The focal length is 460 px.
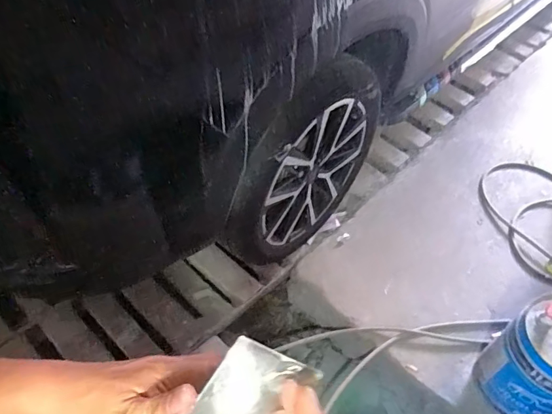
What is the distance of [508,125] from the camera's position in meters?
2.428

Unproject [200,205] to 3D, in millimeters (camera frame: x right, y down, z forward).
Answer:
(-189, 0, 1146)

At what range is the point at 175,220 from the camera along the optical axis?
114.7cm

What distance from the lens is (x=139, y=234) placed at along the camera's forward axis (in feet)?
3.653

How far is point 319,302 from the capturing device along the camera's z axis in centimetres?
164.1

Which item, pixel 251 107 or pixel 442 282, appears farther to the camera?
pixel 442 282

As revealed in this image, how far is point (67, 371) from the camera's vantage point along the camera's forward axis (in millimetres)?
285

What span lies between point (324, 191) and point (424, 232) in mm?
505

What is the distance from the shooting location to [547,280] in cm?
176.3

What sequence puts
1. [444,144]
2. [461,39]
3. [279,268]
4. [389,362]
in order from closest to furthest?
1. [389,362]
2. [279,268]
3. [461,39]
4. [444,144]

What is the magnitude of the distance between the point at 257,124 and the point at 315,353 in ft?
3.218

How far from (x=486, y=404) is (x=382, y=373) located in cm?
35.7

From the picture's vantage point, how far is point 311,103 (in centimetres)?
124.0

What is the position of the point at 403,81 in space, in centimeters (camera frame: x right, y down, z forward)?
(46.9, -45.3, 178.7)

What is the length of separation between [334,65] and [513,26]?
69.71 inches

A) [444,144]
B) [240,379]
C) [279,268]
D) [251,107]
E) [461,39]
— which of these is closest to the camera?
[240,379]

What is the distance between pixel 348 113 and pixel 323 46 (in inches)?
15.89

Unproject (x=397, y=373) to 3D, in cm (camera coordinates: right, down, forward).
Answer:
(41.4, 56.8, 150.4)

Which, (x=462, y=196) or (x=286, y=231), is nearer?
(x=286, y=231)

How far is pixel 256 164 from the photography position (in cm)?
118.4

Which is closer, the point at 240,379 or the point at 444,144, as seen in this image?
the point at 240,379

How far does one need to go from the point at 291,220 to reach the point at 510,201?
111.2 centimetres

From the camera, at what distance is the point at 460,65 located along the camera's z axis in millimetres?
2199
